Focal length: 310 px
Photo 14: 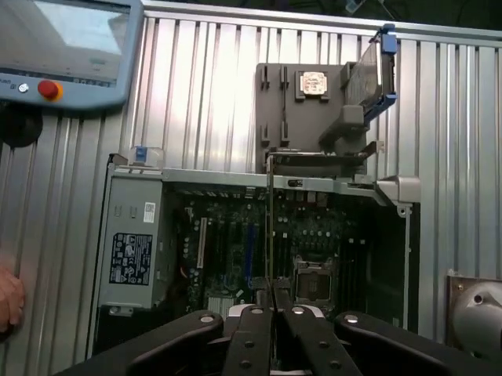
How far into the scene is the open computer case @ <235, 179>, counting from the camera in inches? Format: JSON {"result_in": 15.9}
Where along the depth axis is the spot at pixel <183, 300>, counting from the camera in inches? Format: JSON {"result_in": 19.4}
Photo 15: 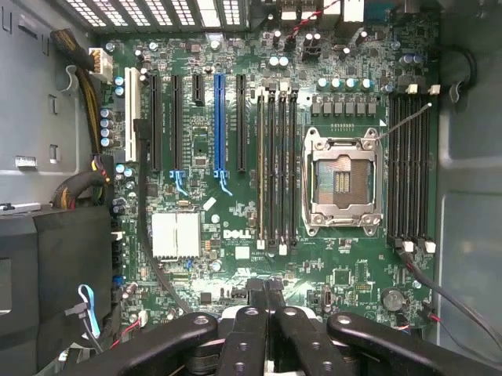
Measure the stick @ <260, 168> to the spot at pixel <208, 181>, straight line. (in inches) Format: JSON {"result_in": 2.1}
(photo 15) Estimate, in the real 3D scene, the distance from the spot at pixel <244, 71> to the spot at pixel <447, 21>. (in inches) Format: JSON {"result_in": 7.5}
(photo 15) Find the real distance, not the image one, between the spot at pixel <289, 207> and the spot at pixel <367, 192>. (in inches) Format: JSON {"result_in": 3.0}
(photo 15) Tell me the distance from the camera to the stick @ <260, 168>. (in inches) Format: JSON {"result_in": 11.2}
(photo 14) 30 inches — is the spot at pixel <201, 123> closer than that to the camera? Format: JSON {"result": true}
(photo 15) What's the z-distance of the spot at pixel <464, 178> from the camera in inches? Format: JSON {"result_in": 10.3}
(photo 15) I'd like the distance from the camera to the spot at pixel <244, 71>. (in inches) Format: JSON {"result_in": 11.6}
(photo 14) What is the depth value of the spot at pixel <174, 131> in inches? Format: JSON {"result_in": 22.8}
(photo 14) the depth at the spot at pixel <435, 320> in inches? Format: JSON {"result_in": 22.0}
